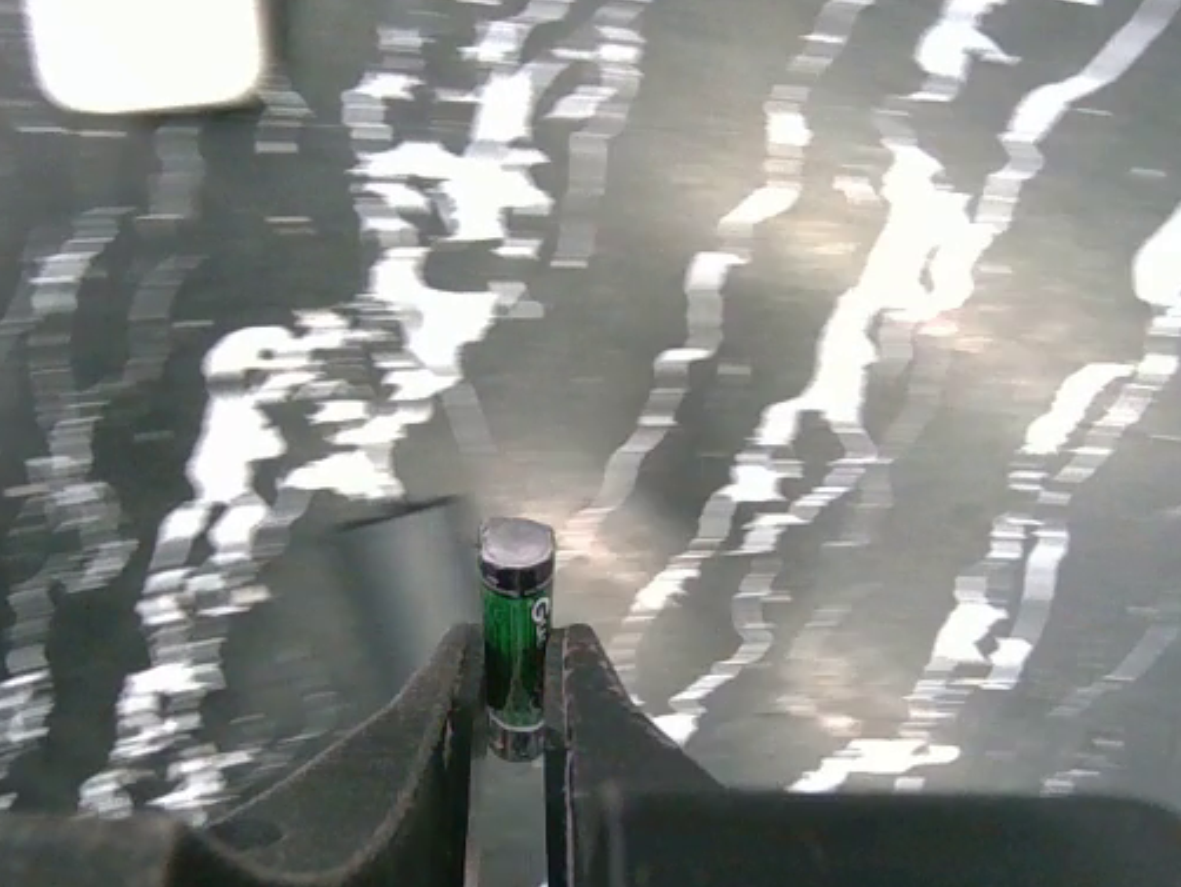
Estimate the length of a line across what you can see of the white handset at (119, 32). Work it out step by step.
Actual size ≈ 5.8 cm
Edge pixels: (29, 32), (267, 32)
Size in pixels = 267 - 29 = 238 px
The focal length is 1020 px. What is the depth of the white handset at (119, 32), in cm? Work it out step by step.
Depth = focal length · actual size / size in pixels = 1020 · 5.8 / 238 = 24.9 cm
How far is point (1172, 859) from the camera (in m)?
0.034
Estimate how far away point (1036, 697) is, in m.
0.260
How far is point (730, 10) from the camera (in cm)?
23.6
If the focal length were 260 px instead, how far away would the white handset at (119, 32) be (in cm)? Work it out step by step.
Depth = focal length · actual size / size in pixels = 260 · 5.8 / 238 = 6.3 cm
